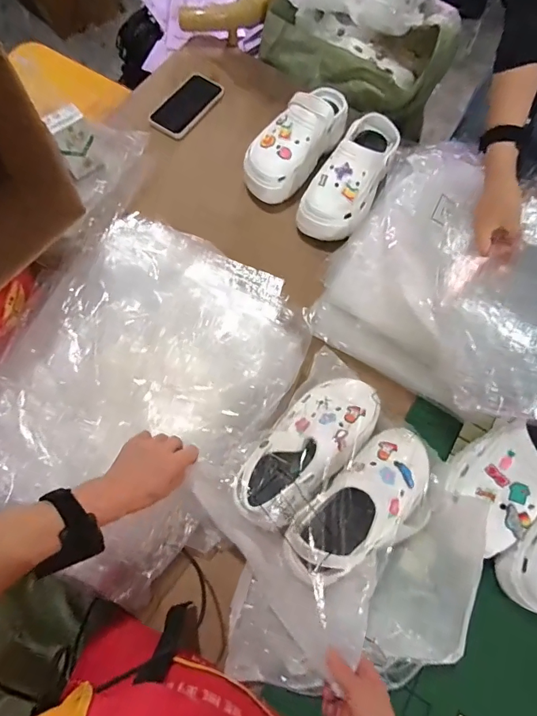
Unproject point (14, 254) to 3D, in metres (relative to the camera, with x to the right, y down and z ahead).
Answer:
(-0.363, -0.148, 0.601)

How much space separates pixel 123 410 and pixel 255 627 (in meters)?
0.330

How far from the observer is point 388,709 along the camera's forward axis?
0.436 metres

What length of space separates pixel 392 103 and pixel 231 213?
400 millimetres

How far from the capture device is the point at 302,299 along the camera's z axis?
79.5 centimetres

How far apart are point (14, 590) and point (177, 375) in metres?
0.435

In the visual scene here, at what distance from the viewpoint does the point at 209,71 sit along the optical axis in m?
0.904

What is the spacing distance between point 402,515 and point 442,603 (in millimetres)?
110

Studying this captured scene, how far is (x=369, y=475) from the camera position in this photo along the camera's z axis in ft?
1.778

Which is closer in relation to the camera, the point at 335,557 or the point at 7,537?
the point at 7,537

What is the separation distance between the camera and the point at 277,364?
0.610 m

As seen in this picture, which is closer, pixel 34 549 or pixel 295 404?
pixel 34 549

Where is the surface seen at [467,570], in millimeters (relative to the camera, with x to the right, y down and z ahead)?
(247, 264, 526)

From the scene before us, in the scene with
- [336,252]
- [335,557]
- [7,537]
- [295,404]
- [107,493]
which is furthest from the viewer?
[336,252]

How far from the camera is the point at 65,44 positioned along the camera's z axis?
1874mm

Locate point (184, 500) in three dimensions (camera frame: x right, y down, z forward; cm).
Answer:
(-11.3, 19.2, 57.1)

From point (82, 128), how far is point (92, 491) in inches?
24.56

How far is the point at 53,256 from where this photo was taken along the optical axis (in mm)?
735

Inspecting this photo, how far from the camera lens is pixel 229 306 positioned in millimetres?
605

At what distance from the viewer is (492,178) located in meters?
0.634

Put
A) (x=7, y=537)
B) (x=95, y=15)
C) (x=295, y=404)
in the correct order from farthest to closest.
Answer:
(x=95, y=15) → (x=295, y=404) → (x=7, y=537)

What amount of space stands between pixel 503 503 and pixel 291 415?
300mm

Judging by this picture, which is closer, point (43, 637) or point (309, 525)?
point (309, 525)
